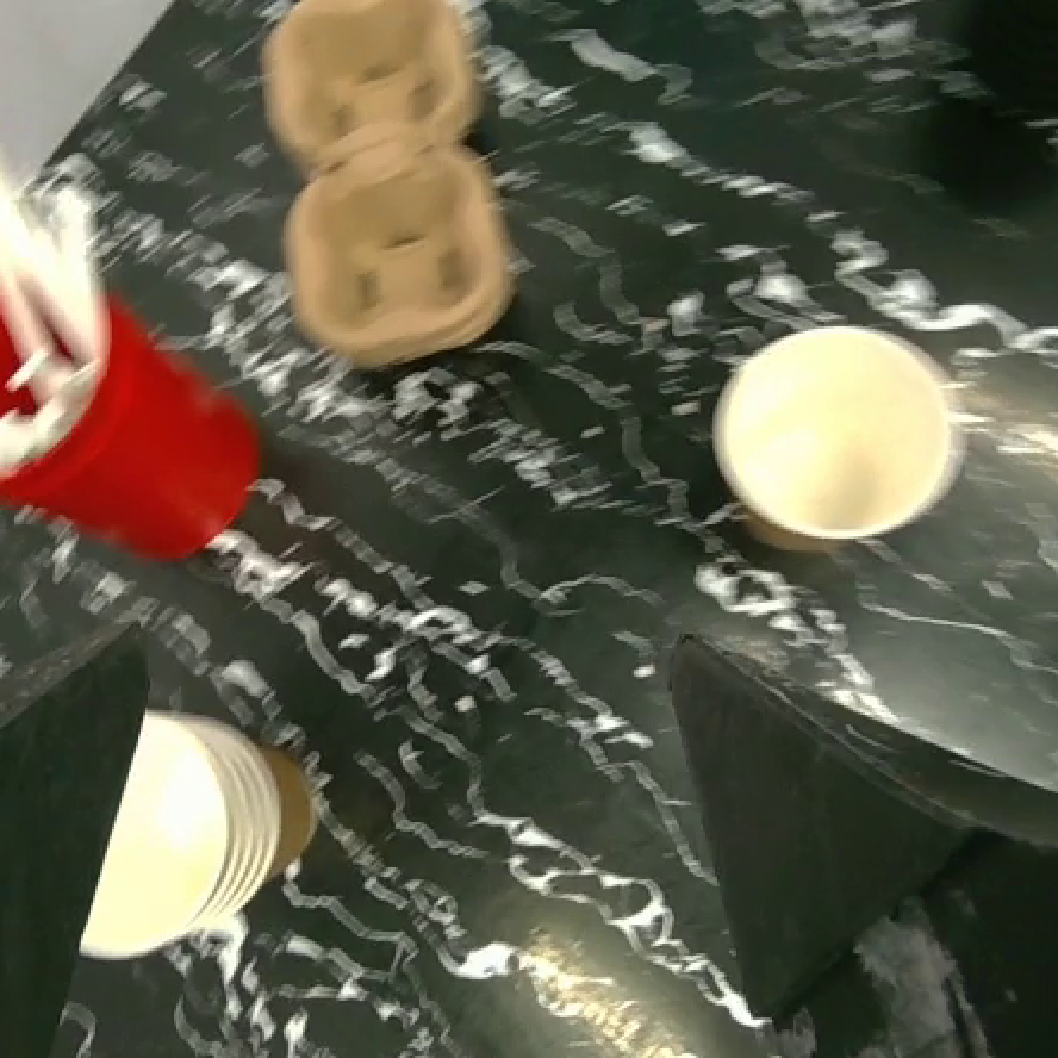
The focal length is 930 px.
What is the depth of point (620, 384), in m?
0.490
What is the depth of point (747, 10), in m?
0.521
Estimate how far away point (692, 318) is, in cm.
48.9
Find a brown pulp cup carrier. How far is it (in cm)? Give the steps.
Location: (375, 48)
Edges: (264, 88), (467, 47)
Size in pixels = √((467 − 264)² + (88 − 47)²) = 207 px
Real size ≈ 11.1 cm
Depth = focal length × real size / size in pixels = 930 × 11.1 / 207 = 49.9 cm
